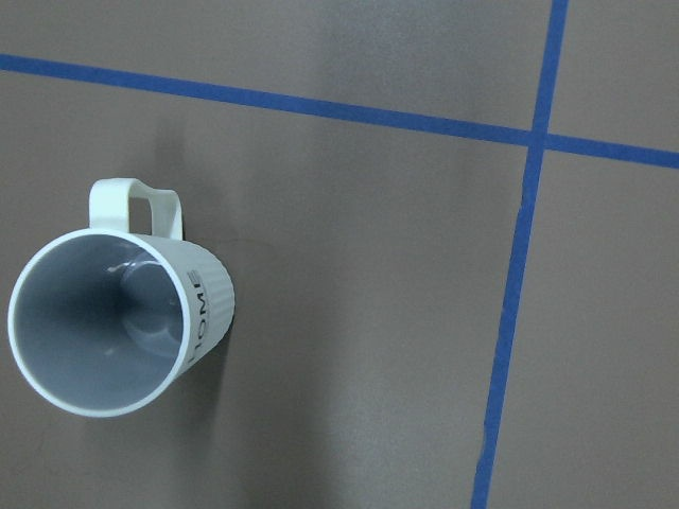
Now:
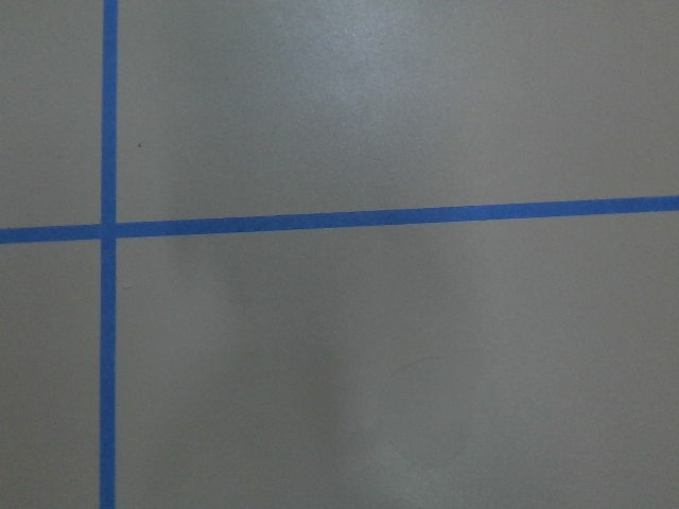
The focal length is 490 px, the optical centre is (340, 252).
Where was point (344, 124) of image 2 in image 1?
out of view
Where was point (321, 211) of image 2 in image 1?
[134, 71]
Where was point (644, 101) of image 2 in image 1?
[495, 19]
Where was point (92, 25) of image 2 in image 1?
out of view
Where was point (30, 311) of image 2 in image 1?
out of view
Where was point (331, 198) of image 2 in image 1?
[146, 60]
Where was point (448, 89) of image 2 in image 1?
out of view
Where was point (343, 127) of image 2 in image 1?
out of view
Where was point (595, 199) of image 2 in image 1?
[416, 114]
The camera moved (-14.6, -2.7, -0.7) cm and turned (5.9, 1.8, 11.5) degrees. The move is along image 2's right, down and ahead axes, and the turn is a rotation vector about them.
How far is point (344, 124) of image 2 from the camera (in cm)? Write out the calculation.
In image 1: out of view, so can't triangulate
Estimated depth ≈ 32.9 cm
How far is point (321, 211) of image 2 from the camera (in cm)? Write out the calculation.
In image 1: (134, 71)
Lens distortion: small
Corrected for the turn = (134, 71) rotated by (-5.9, -1.8, -11.5) degrees = (95, 169)
Shift in x = 95 - 321 = -226 px
Pixels from centre = 95 - 340 = -245 px
Depth = (focal length × move right - pixels from centre × move ahead) / shift = (490 × (-14.6) - (-245) × (-0.7)) / (-226) = (-7154 - 171.5) / (-226) = -7325.5 / (-226) = 32.4 cm
